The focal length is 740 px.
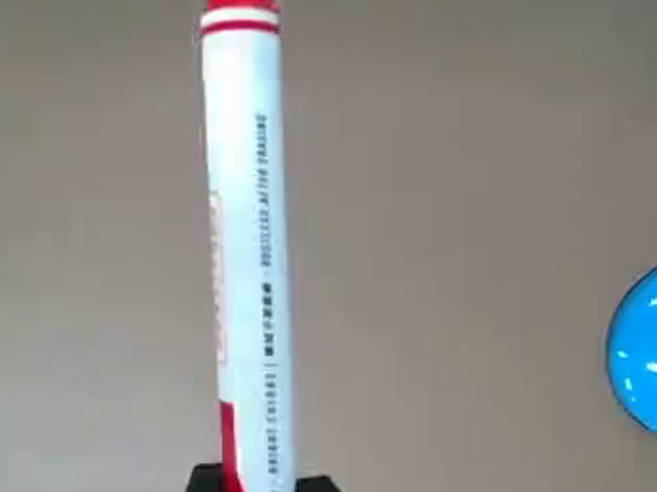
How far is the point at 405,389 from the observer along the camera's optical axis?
546 millimetres

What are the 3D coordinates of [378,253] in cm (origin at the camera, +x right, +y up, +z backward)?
(3.5, -0.5, -53.1)

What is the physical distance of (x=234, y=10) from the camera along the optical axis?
0.436 ft

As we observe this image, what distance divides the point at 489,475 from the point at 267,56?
1.604 ft

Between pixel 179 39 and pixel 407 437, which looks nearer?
pixel 179 39

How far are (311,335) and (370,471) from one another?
0.113m

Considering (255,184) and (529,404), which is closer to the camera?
(255,184)

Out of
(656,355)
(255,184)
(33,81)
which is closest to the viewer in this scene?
(255,184)

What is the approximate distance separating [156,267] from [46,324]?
8.8 cm

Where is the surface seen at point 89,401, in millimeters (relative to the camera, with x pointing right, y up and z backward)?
(-173, -112, -532)

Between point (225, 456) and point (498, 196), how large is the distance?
42.0 cm

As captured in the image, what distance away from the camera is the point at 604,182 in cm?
53.5

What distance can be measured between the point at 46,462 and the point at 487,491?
32.6cm

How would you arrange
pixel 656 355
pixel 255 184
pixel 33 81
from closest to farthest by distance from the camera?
pixel 255 184 < pixel 33 81 < pixel 656 355

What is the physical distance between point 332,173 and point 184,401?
196 mm

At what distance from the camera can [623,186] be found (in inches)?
21.10

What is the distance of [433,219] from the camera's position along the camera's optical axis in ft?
1.740

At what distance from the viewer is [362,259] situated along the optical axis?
0.531 meters

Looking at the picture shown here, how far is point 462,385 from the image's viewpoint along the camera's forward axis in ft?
1.798

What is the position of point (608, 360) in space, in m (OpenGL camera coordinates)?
(0.206, -0.085, -0.550)

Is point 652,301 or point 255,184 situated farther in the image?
point 652,301

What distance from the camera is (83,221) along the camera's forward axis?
0.515m

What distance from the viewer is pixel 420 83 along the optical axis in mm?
517
